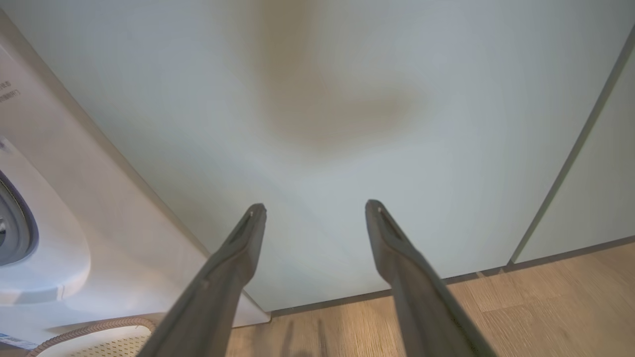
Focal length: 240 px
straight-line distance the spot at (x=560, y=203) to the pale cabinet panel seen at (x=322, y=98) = 33.9 cm
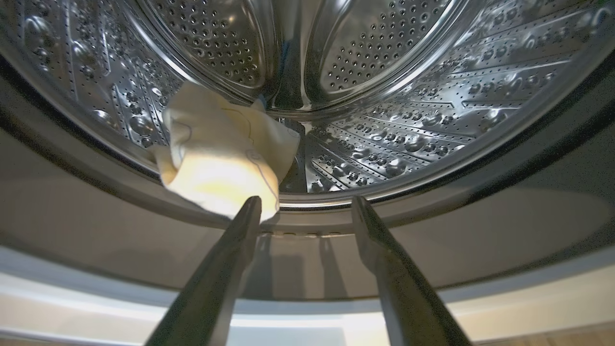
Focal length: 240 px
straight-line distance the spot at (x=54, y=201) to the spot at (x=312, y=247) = 16.0 cm
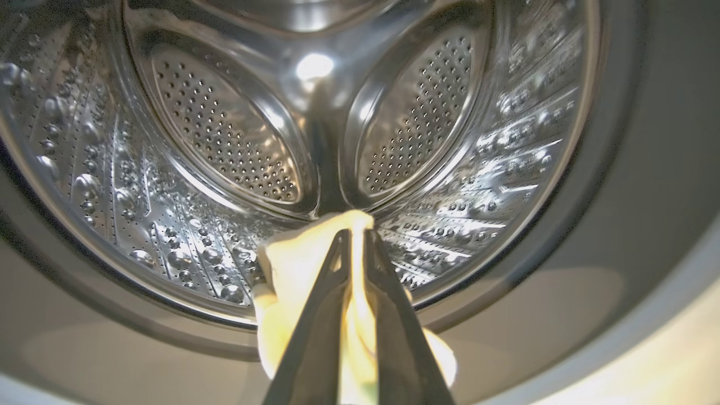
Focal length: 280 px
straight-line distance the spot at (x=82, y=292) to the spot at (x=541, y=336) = 27.8 cm
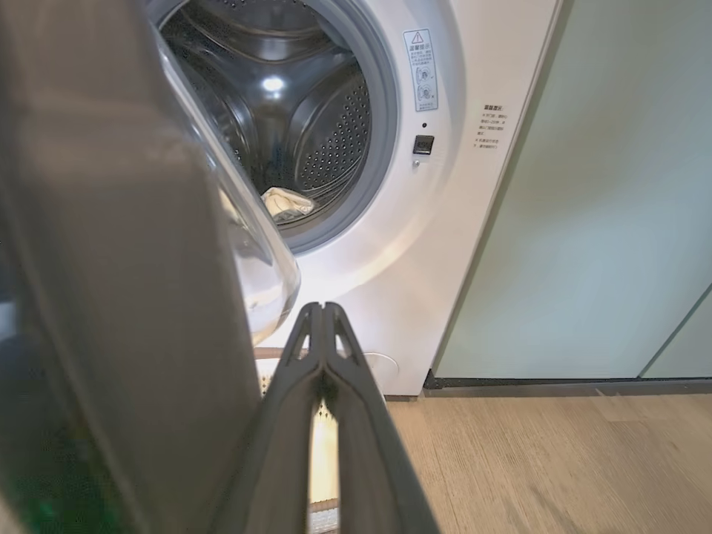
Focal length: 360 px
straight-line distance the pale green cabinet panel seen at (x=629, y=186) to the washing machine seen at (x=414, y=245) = 28.5 cm
